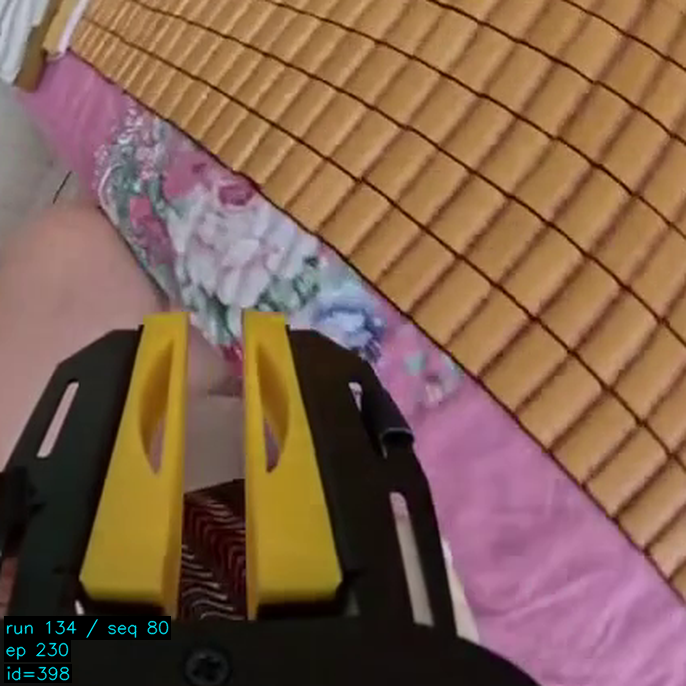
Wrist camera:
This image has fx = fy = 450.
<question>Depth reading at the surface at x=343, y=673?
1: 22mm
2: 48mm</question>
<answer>2</answer>
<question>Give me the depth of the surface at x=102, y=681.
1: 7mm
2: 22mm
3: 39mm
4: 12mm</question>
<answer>3</answer>
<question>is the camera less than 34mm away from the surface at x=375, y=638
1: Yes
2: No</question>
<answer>2</answer>
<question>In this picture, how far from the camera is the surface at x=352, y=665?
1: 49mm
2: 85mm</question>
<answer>1</answer>
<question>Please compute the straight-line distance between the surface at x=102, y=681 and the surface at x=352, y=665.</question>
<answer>30mm</answer>
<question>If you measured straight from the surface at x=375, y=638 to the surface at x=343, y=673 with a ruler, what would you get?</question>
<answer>6mm</answer>
